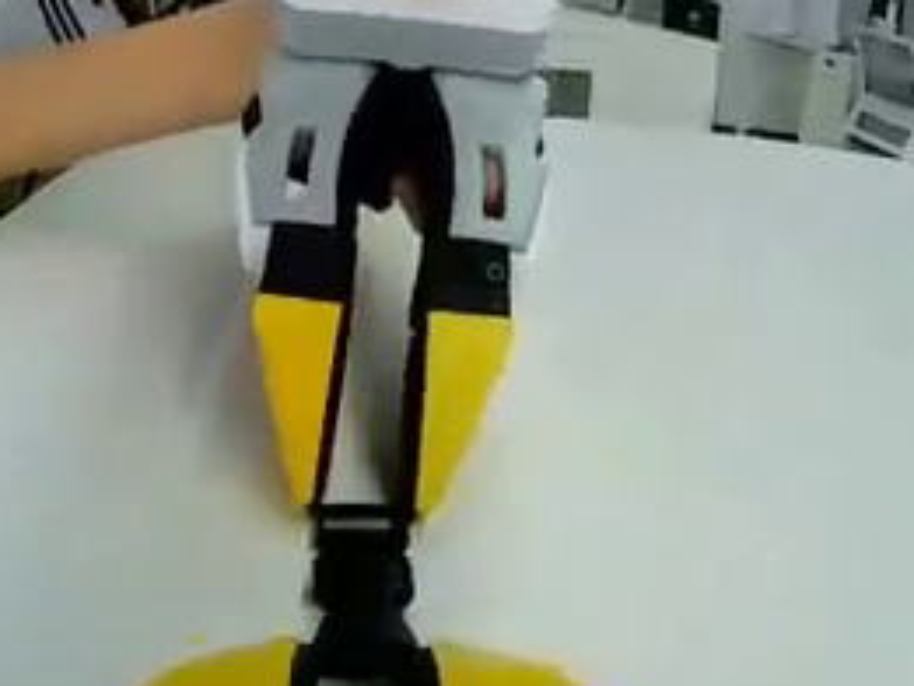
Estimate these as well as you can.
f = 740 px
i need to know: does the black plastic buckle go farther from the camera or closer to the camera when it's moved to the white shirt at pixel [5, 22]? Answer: Farther
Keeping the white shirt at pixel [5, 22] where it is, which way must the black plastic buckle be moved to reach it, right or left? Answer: Left
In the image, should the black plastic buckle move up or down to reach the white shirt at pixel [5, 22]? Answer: Up
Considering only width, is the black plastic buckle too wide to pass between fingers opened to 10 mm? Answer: Yes
